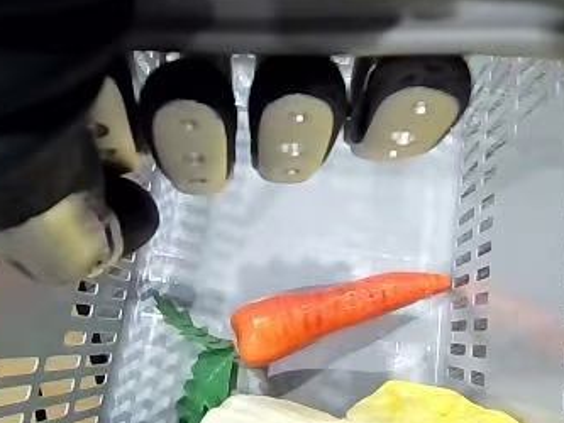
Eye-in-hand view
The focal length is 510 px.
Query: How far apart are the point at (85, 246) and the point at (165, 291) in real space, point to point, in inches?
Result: Looks like 10.9 in.
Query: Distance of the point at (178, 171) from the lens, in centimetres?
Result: I'd estimate 10.2 cm.
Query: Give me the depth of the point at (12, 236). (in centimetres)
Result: Roughly 7.5 cm from the viewpoint.
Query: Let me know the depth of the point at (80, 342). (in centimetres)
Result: About 29.8 cm.
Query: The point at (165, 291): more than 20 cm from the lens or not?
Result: yes
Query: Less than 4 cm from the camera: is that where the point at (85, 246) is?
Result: no
